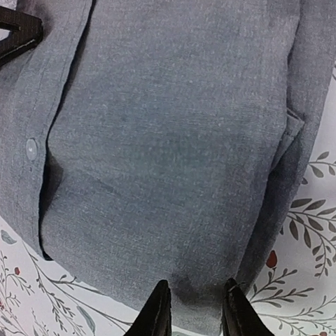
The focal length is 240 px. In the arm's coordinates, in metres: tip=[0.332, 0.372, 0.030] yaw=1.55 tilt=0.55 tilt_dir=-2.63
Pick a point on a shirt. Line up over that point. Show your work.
Shirt: pixel (178, 140)
Where the gripper would land: (197, 285)
Gap right in the picture ≈ -0.004 m
Gap up in the picture ≈ 0.063 m
Picture right, in the arm's axes = (cos(yaw), sin(yaw)) = (cos(1.55), sin(1.55)) = (0.021, 1.000)
Picture up, in the arm's axes = (-sin(yaw), cos(yaw)) = (-1.000, 0.021)
Move = gap right * picture right + gap up * picture up = -0.004 * (0.021, 1.000) + 0.063 * (-1.000, 0.021) = (-0.063, -0.003) m
Target = tip + move = (0.332, 0.372) + (-0.063, -0.003) = (0.269, 0.369) m
Length of the move = sqrt((-0.063)^2 + (-0.003)^2) = 0.063 m
Already lined up (within 0.02 m)? 0.063 >= 0.02, so no
